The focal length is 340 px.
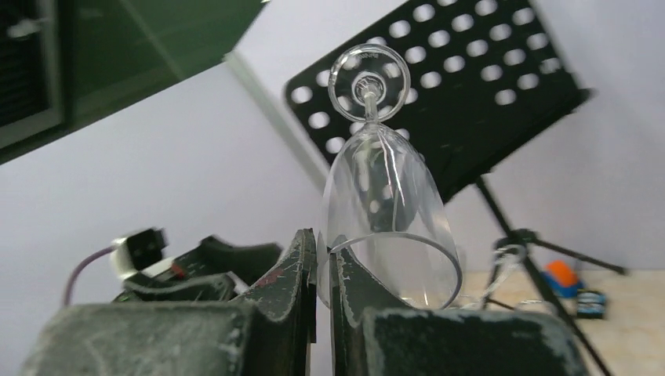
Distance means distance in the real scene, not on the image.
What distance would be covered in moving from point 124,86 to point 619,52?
104.26 inches

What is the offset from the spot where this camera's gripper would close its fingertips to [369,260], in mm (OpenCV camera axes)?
(20, 11, 1)

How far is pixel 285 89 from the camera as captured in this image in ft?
1.580

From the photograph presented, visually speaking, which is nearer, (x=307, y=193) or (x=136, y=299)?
(x=136, y=299)

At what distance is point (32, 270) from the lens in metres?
0.687

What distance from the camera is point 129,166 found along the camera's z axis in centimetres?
82.7

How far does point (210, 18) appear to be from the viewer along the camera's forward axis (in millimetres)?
1984

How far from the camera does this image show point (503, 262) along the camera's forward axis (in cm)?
46.6

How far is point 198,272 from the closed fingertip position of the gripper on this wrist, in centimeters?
28.6

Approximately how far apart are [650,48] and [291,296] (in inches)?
26.99

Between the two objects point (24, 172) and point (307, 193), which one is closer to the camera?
point (24, 172)

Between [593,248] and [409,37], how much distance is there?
630mm

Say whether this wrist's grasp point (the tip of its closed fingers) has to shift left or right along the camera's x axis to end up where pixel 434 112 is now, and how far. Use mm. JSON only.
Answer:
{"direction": "right", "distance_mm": 154}

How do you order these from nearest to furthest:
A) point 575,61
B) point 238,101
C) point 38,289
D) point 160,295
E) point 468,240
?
point 160,295, point 575,61, point 38,289, point 468,240, point 238,101

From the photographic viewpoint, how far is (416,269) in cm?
14.9

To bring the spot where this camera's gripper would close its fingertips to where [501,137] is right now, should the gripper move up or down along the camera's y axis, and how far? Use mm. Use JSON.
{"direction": "up", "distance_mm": 101}

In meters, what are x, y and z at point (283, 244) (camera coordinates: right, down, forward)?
(-0.150, 0.166, 1.034)

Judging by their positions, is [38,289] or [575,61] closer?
[575,61]

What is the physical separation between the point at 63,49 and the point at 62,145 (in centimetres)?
192.6

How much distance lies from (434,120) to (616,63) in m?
0.319

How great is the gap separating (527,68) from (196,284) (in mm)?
542

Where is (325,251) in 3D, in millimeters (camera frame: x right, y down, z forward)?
(-3, 22, 122)

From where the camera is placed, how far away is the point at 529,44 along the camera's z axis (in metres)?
0.511

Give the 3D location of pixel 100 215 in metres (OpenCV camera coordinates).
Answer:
(-0.534, 0.059, 0.773)

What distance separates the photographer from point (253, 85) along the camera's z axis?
1.038 metres

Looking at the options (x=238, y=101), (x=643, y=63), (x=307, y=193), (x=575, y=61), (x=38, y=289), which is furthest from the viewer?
(x=307, y=193)

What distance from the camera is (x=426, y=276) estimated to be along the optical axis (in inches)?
5.81
